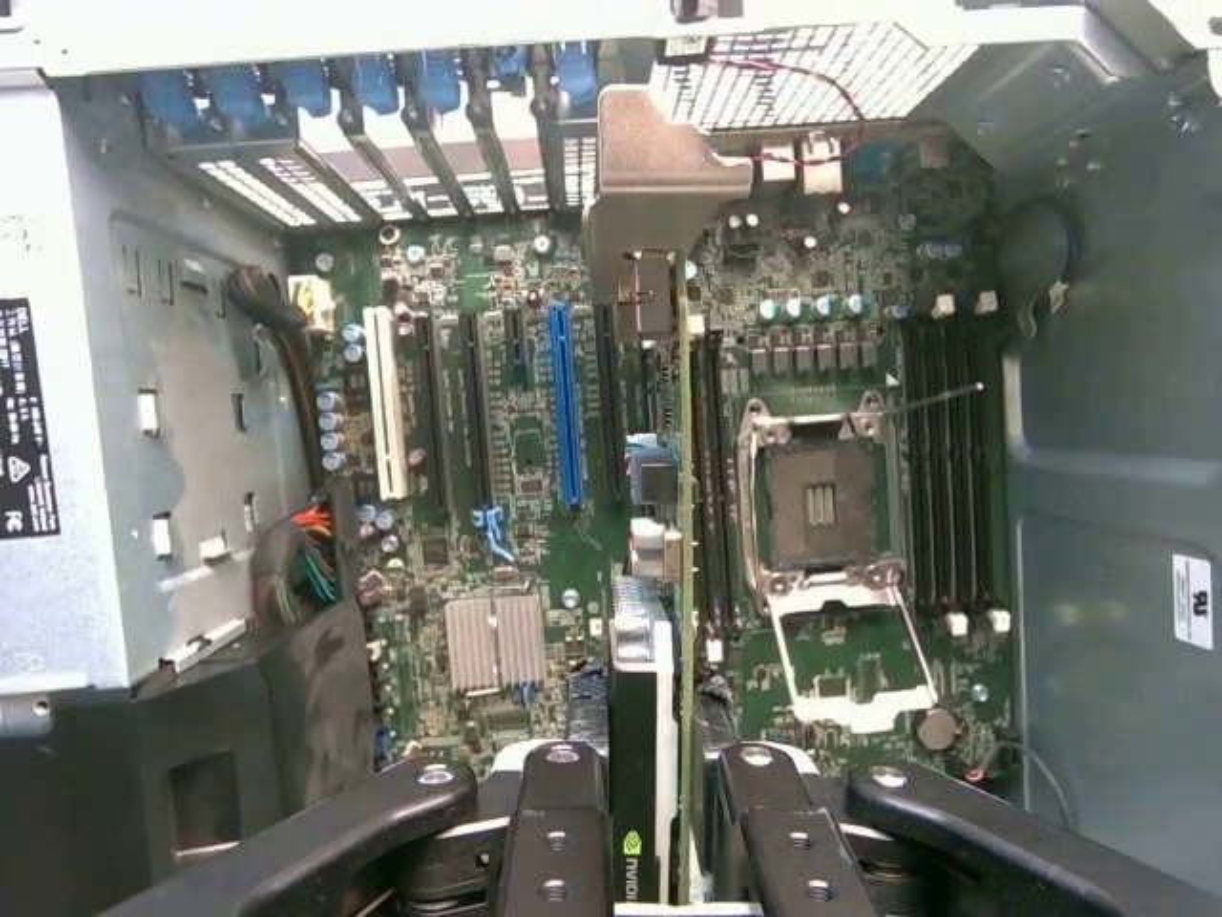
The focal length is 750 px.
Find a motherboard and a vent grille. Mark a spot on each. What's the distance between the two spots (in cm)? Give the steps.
Motherboard: pixel (489, 405), depth ≈ 35.0 cm
Vent grille: pixel (888, 71), depth ≈ 26.4 cm
Offset in the image plane ≈ 19.1 cm
Depth offset = 35.0 - 26.4 = 8.6 cm
Total distance = √(offset in the image plane² + depth offset²) = √(19.1² + 8.6²) = 20.9 cm
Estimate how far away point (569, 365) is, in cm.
34.2
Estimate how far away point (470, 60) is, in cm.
22.9
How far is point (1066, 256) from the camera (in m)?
0.301
